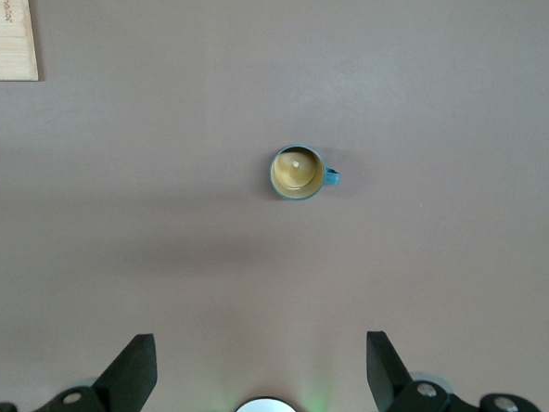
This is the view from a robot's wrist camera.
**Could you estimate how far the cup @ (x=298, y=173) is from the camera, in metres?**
approx. 0.617 m

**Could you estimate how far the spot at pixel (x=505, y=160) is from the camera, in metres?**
approx. 0.599 m

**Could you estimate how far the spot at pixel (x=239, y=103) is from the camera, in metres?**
approx. 0.603 m

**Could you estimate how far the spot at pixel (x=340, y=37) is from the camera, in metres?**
approx. 0.575 m

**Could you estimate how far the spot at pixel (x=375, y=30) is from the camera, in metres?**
approx. 0.570 m

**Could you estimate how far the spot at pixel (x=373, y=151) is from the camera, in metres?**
approx. 0.609 m

